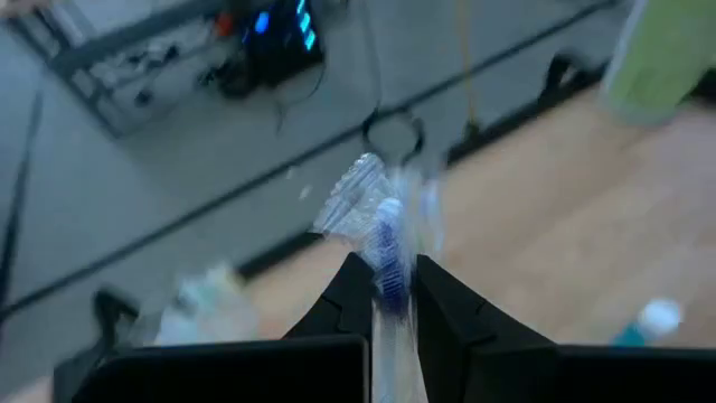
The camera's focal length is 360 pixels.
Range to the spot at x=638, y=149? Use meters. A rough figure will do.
0.50 m, roughly.
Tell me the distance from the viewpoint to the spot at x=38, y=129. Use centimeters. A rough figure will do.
Somewhere near 259 cm.
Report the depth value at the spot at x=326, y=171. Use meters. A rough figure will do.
1.81 m from the camera.
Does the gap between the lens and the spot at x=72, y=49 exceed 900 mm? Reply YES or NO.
YES.
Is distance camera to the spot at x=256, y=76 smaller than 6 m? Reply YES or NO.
YES.
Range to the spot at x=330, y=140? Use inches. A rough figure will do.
Maybe 77 in.
